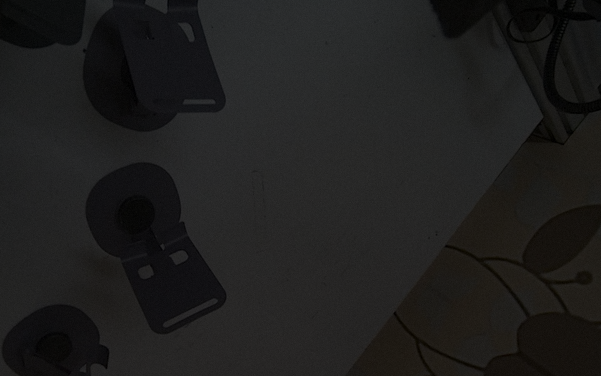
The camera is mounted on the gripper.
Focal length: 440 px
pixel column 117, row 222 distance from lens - 0.364 m.
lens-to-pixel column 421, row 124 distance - 0.544 m.
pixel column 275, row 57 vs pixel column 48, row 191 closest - Pixel column 48, row 191.
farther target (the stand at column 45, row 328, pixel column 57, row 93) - The stand at column 45, row 328.
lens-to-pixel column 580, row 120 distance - 0.721 m.
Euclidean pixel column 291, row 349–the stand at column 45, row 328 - 0.320 m.
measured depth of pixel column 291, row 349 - 0.572 m.
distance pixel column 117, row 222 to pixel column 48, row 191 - 0.062 m.
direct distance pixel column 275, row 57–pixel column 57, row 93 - 0.183 m.
